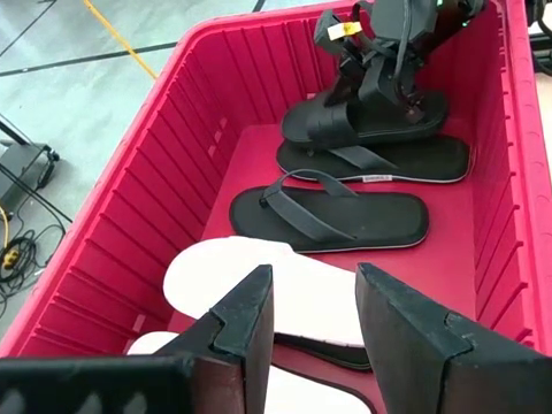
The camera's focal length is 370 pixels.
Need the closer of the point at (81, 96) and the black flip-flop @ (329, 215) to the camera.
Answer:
The black flip-flop @ (329, 215) sits closer.
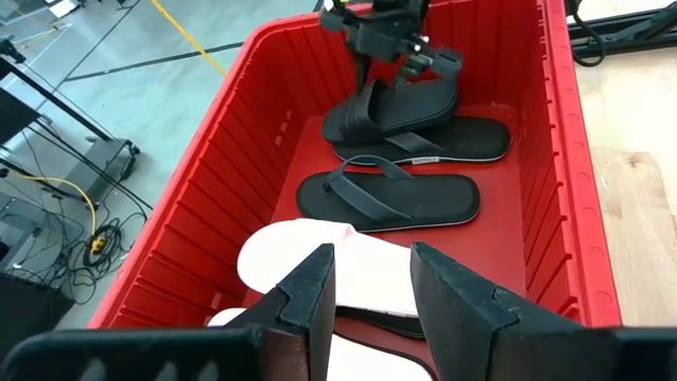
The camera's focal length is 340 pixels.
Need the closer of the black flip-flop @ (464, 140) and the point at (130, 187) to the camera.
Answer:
The black flip-flop @ (464, 140) sits closer.
